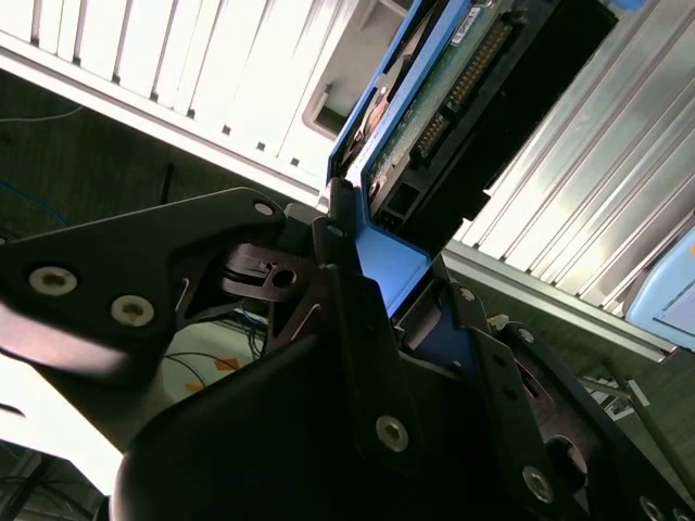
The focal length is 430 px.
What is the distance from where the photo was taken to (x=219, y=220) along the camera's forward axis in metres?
0.099

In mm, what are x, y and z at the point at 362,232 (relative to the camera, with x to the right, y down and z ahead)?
(5, -8, 131)

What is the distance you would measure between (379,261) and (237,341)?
140.9cm

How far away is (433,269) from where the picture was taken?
140 mm

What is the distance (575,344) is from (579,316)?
1.242 meters

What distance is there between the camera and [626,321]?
0.568m

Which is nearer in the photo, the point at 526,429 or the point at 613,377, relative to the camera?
the point at 526,429

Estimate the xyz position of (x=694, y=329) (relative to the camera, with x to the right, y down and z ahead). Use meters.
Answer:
(0.430, 0.088, 0.526)

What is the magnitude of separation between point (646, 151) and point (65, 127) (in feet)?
4.839

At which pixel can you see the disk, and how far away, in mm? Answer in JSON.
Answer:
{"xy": [456, 75], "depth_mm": 116}

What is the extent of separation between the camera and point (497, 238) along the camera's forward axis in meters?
0.516

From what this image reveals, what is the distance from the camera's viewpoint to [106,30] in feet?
1.361

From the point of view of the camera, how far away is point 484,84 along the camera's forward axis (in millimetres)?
110

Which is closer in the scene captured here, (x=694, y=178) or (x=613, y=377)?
(x=694, y=178)

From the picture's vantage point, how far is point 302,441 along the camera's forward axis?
0.218ft

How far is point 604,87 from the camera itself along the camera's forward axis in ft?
1.403

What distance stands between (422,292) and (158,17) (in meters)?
0.417

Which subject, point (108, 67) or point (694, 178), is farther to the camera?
point (694, 178)
